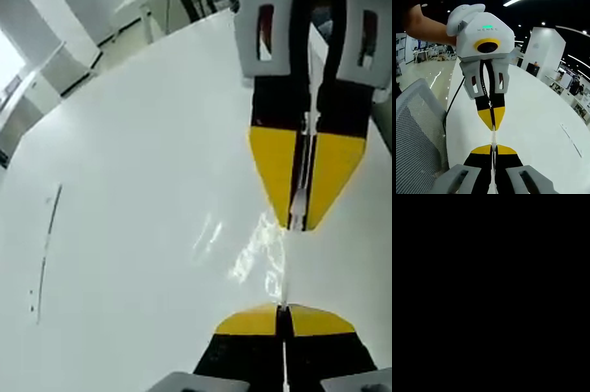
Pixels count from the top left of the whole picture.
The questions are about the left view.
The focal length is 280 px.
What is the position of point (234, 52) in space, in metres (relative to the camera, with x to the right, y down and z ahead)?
(0.059, -0.271, 0.468)

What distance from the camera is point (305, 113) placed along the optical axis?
11.9 cm

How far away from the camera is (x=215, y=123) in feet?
1.260

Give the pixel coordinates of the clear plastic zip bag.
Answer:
(269,254)

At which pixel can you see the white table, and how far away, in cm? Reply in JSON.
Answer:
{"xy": [129, 254], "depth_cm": 35.1}

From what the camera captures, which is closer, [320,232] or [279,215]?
[279,215]

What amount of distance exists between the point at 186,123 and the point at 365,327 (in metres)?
0.364

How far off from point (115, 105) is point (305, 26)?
0.563 metres

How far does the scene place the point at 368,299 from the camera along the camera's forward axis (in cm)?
18.3

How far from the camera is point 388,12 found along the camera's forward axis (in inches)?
3.01

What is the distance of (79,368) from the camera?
0.313 metres

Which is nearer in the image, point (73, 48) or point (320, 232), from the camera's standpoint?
point (320, 232)

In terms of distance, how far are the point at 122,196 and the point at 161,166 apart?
0.258ft

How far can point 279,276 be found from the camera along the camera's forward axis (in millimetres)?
237

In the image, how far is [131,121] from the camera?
0.520 m

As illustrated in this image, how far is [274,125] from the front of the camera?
0.124 metres

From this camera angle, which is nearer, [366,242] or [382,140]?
[366,242]

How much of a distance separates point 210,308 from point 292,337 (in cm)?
18.6

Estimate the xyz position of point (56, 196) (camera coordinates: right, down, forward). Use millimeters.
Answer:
(-313, 7, 550)
